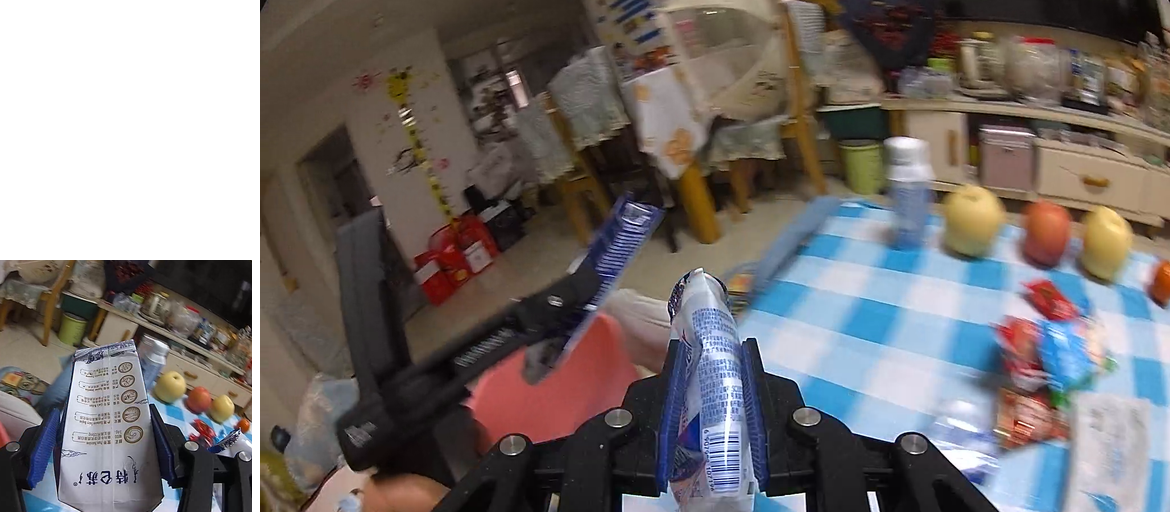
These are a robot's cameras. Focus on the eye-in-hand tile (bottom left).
**Ignore everything else; how wide is the green bin located at column 72, row 328?
a. 0.3 m b. 0.2 m**
b.

**I want to know how far the TV cabinet located at column 183, row 344 is from the camera.
a. 1.4 m b. 2.5 m**
a.

